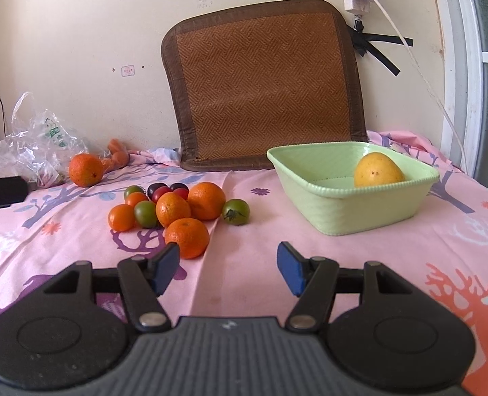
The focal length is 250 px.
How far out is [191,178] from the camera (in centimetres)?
40.6

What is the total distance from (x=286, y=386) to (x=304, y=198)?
207 millimetres

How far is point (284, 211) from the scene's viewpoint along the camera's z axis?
0.925 ft

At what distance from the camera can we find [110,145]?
507 millimetres

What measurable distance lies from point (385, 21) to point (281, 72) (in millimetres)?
286

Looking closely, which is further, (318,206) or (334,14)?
(334,14)

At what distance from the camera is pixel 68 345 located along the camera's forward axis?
37 millimetres

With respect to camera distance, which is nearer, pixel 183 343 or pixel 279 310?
pixel 183 343

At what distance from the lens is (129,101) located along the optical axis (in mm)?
503

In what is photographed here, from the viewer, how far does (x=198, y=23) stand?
16.36 inches

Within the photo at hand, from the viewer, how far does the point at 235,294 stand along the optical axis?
174 millimetres

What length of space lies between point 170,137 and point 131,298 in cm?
51.6

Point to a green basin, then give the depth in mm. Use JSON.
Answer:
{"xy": [351, 204], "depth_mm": 204}

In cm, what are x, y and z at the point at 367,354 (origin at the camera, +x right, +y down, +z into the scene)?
(2.7, 3.4, 4.2)

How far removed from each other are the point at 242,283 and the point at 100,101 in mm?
550

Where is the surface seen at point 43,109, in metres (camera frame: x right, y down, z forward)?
(-0.459, -0.200, 0.421)

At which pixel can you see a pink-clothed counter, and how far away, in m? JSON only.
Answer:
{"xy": [351, 257], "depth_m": 0.198}

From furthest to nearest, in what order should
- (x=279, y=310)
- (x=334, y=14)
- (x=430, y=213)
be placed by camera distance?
(x=334, y=14) > (x=430, y=213) > (x=279, y=310)

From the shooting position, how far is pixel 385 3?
369 mm
